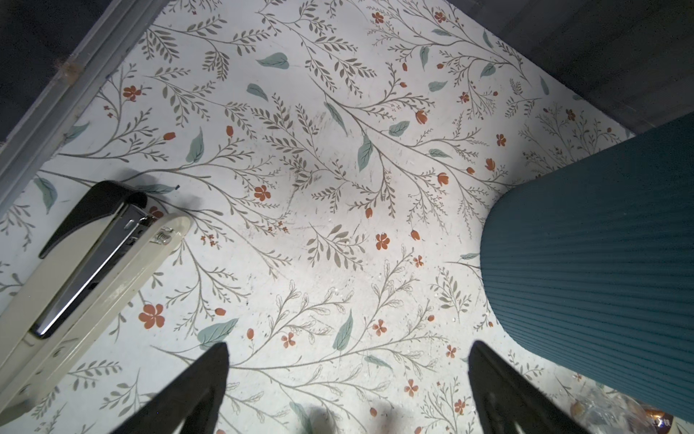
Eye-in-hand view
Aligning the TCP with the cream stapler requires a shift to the left.
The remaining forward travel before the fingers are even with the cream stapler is 3.4in.
